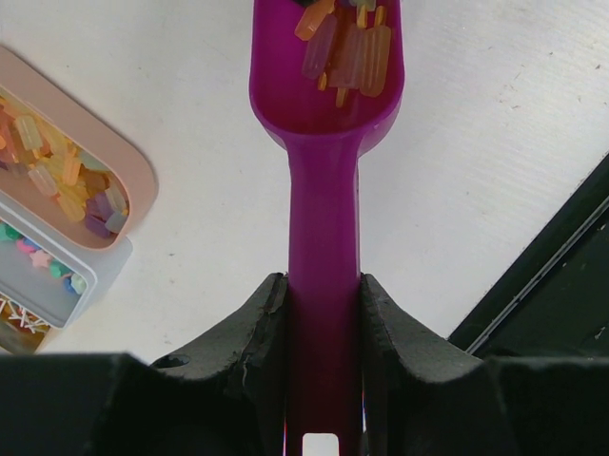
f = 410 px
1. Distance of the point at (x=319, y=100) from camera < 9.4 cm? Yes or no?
No
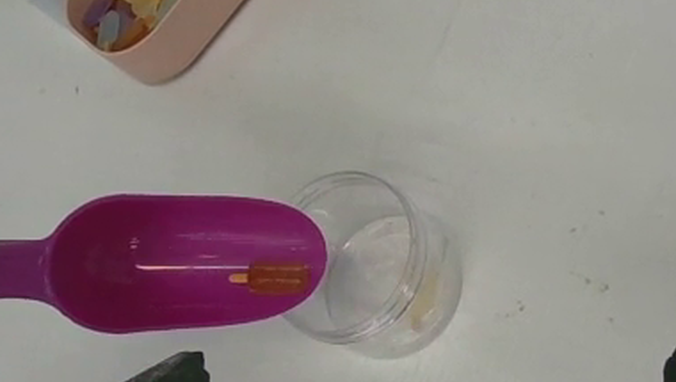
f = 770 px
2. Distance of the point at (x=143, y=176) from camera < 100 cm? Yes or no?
Yes
